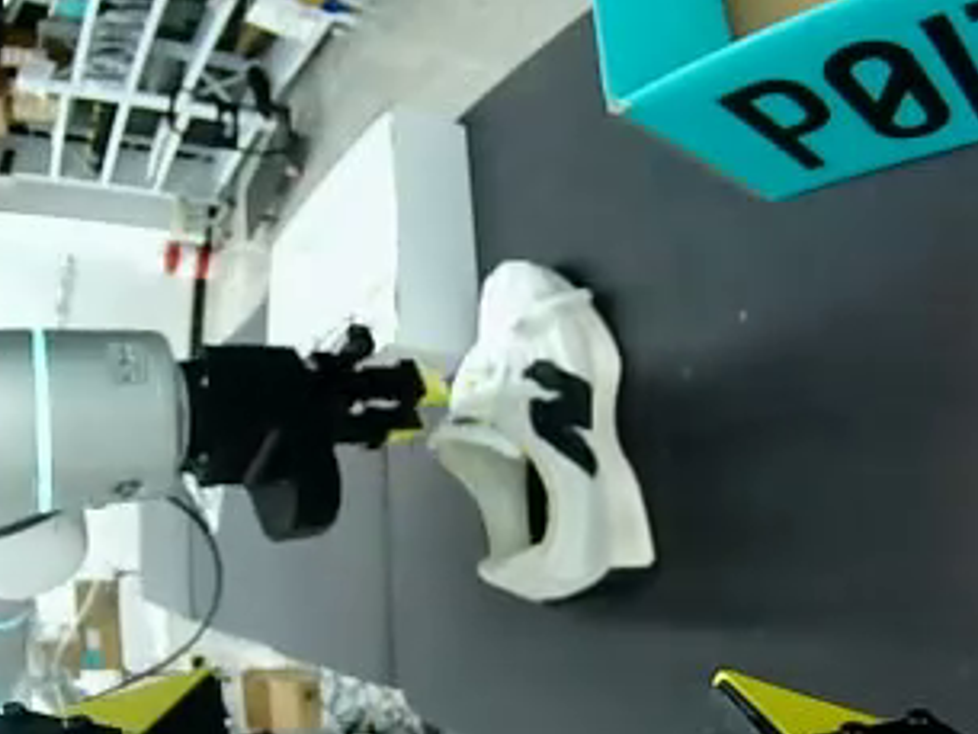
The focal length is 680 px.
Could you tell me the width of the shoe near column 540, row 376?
Approximately 0.140 m.
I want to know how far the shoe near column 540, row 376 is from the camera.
Approximately 0.502 m.
